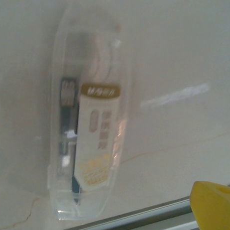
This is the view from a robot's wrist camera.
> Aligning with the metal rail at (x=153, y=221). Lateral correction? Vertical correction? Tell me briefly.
The move is 5.6 centimetres to the right and 8.7 centimetres down.
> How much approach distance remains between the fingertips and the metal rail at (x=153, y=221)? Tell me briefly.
4.9 centimetres in the pointing direction.
